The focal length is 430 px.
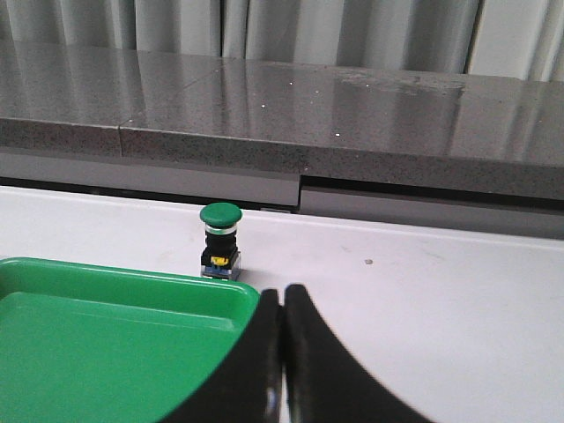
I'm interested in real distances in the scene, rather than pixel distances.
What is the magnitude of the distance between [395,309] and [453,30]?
2.486ft

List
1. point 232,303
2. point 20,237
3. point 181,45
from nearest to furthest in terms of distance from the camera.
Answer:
point 232,303 → point 20,237 → point 181,45

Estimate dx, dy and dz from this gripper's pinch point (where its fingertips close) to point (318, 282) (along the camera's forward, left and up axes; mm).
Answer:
(315, -36, -49)

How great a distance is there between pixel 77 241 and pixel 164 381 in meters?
0.231

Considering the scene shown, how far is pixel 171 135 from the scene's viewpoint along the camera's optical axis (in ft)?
1.712

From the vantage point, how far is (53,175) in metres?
0.579

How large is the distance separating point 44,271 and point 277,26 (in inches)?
29.50

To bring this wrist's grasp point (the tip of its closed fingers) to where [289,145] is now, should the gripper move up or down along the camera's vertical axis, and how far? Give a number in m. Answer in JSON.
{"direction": "up", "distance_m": 0.097}

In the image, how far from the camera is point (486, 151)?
520mm

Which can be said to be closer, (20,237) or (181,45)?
(20,237)

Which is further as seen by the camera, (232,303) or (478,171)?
(478,171)

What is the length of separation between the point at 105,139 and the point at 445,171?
16.01 inches

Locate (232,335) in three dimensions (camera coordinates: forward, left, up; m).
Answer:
(0.359, 0.039, -0.111)

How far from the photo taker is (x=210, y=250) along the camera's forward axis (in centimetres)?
39.6

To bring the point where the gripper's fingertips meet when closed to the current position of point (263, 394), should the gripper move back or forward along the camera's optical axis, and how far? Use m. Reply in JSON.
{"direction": "back", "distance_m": 0.049}

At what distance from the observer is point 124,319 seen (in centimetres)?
36.9

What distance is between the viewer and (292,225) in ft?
1.744

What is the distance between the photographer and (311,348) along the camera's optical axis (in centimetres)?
8.2

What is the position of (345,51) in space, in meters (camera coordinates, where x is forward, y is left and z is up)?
(0.943, -0.142, 0.324)

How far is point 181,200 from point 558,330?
43.9 cm

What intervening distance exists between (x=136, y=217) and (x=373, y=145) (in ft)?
0.983

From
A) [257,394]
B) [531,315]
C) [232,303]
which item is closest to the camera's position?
[257,394]

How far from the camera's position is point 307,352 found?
80 millimetres

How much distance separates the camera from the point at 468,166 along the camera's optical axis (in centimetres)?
49.4

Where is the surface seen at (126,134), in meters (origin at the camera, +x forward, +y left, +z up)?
(0.527, 0.185, 0.081)

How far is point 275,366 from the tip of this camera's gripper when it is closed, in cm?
4.0

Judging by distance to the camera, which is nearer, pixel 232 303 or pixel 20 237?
pixel 232 303
